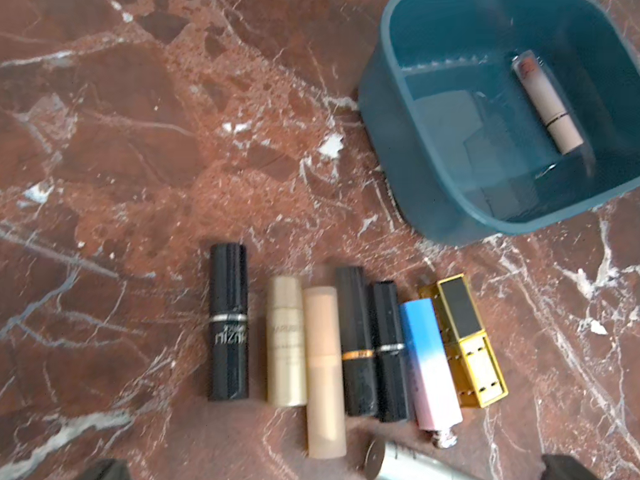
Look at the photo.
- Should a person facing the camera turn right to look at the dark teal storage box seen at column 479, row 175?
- no
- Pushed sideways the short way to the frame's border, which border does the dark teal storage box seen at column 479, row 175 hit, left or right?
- right
